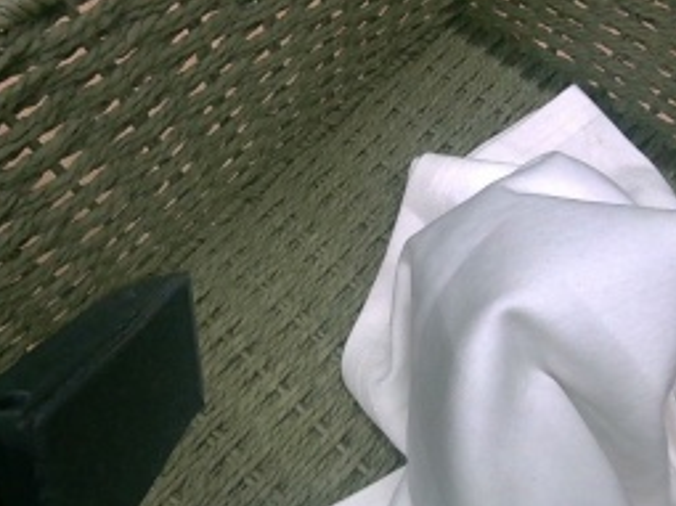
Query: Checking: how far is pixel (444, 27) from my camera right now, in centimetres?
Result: 26.9
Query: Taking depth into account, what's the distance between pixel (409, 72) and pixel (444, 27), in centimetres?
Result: 3.1
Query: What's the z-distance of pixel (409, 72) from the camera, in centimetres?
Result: 26.2
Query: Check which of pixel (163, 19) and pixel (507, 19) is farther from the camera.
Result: pixel (507, 19)
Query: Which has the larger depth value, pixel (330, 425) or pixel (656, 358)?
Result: pixel (330, 425)
